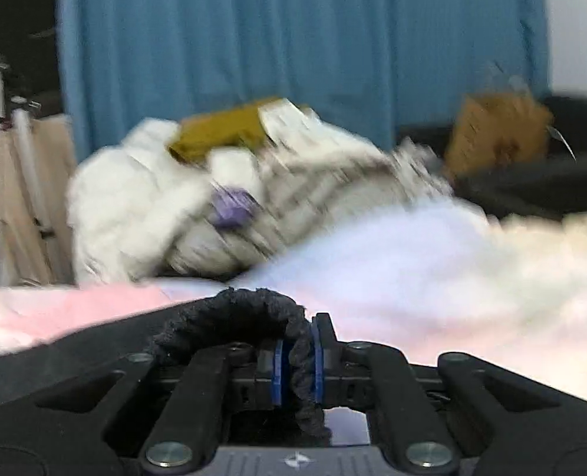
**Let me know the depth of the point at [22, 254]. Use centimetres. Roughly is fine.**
Roughly 143 centimetres.

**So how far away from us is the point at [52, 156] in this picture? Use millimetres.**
1312 millimetres or so.

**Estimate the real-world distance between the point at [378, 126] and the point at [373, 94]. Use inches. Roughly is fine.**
roughly 4 inches

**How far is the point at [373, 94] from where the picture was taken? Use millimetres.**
It's roughly 1428 millimetres from the lens.

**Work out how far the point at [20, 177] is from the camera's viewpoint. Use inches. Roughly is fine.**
It's 52 inches away.

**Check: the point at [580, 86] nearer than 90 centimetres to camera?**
no

